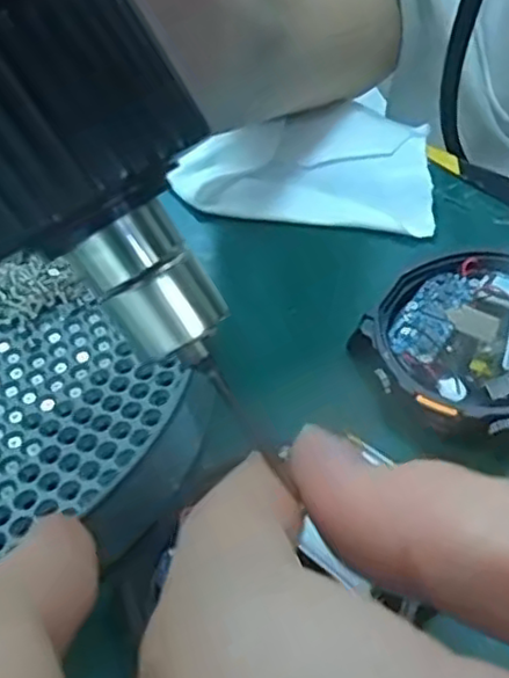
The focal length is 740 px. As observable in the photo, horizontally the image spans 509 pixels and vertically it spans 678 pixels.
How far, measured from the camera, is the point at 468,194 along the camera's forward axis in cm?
19.9

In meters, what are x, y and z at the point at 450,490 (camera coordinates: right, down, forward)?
(0.024, 0.018, 0.087)

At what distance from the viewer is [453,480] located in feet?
0.29

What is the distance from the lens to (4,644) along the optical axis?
3.03 inches

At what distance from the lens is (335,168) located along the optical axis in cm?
21.3

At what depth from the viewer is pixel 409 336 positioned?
15.9 cm

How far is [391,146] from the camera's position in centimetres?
21.4

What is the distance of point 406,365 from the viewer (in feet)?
0.50

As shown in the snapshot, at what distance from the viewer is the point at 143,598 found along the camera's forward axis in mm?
133

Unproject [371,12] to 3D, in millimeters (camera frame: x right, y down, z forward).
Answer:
(40, -110, 239)

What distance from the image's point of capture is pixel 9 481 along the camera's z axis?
0.501ft
